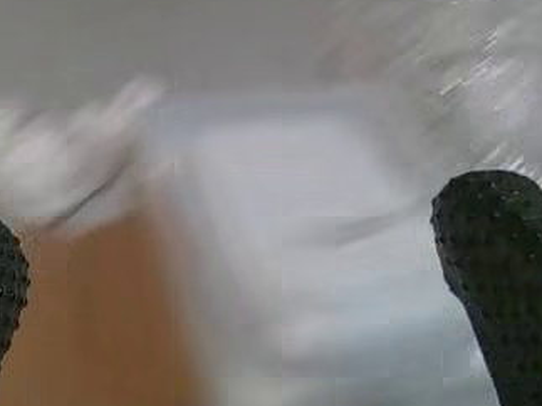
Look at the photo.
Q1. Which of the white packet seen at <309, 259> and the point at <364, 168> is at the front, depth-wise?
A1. The white packet seen at <309, 259> is in front.

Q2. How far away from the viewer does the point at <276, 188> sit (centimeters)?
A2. About 20.2 centimeters.

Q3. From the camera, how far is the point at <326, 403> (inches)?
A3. Estimated at 5.6 inches.

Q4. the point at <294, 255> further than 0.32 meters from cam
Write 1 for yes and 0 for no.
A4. 0

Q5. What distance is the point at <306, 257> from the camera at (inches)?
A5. About 7.0 inches from the camera.

